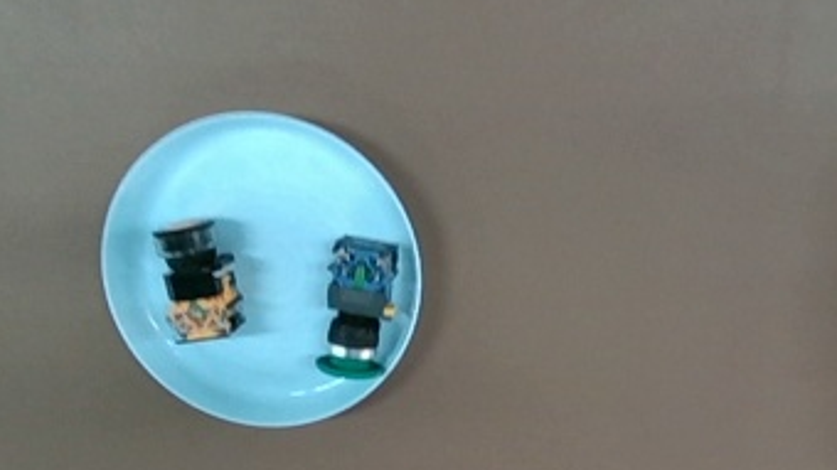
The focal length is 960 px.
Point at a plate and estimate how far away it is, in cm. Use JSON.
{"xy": [281, 185], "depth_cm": 55.1}
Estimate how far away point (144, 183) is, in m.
0.544
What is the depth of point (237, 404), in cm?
57.7
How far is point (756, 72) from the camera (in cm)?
53.3
